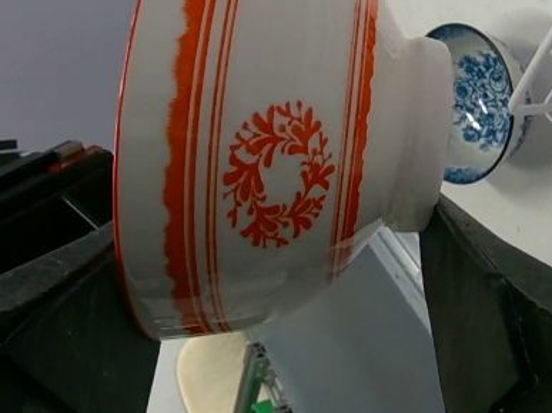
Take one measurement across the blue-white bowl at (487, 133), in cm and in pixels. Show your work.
Real size ≈ 11.3 cm
Edges: (471, 26), (489, 173)
Apparent size = √((489 − 471)² + (173 − 26)²) = 148 px
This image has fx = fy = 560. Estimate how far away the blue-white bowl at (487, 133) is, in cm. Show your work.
Distance from the camera = focal length × real size ÷ apparent size = 560 × 11.3 ÷ 148 = 42.8 cm
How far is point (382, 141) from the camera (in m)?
0.111
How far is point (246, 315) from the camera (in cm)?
11.4
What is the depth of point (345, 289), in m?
0.701
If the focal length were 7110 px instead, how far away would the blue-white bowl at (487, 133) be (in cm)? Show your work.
Distance from the camera = focal length × real size ÷ apparent size = 7110 × 11.3 ÷ 148 = 542.9 cm
